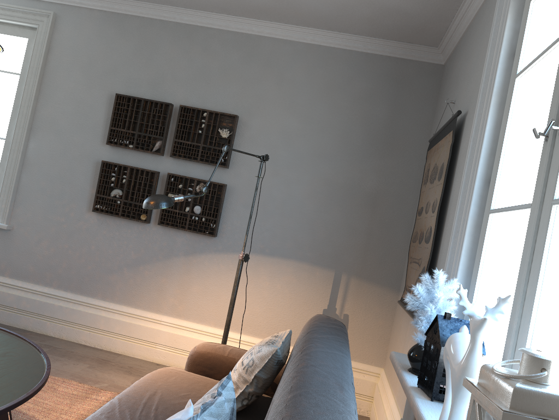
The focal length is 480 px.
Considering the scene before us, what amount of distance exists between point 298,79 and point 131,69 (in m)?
1.36

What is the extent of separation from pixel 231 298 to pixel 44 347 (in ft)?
5.36

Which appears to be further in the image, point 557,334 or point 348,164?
point 348,164

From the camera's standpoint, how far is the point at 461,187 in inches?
84.9

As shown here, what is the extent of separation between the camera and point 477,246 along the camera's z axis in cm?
202

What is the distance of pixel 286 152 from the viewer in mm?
3730

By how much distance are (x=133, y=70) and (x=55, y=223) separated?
1.38 metres

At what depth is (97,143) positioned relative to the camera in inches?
154

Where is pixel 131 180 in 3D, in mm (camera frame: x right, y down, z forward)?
(-1175, -211, 3839)

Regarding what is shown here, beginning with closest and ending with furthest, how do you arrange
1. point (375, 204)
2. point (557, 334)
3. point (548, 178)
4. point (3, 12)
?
point (557, 334), point (548, 178), point (375, 204), point (3, 12)

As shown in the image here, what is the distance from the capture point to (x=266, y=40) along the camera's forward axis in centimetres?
380

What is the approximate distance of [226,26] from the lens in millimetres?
3817

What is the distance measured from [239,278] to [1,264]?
227 centimetres

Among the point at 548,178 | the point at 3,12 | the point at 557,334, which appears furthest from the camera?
the point at 3,12

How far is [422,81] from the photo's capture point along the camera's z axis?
3640 mm

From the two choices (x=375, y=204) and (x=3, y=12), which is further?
(x=3, y=12)

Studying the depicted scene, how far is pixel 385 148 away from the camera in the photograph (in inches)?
143

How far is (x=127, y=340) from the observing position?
3.76 m

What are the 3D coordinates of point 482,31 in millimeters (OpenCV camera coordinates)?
(1071, -922, 2550)

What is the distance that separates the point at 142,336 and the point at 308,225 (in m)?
1.54

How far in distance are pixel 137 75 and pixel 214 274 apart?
1.72m

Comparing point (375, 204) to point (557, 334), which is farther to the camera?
point (375, 204)

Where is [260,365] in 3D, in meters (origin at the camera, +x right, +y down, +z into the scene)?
(-0.08, 0.63, 1.94)
